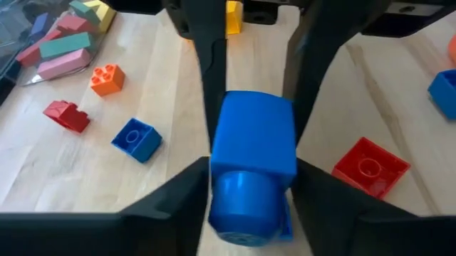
With y measured upward from the image's bottom edge, is the y of the red block seen at 369,168 less than the y of the orange block seen at 108,77?
A: no
B: yes
Answer:
B
If this photo were rotated a full 360 degrees, would the orange block seen at 108,77 end up to the left or right of the red block seen at 369,168?
A: right
B: left
Answer:
B
Would tapping the orange block seen at 108,77 from the left move it closer to the middle of the image?
A: yes
B: no
Answer:
A
If the blue block seen at 138,139 should be pushed toward the red block seen at 369,168, do the fingers go on its left or right side in the camera image?
A: left
B: right
Answer:
A
Is it correct to say that the orange block seen at 108,77 sits nearer to the camera than the red block seen at 369,168?
A: no
B: yes
Answer:
A
Suppose a depth-based mist overlay is applied to the picture. Which of the orange block seen at 108,77 or the red block seen at 369,168 would be hidden less by the mist?
A: the orange block
B: the red block
Answer:
B
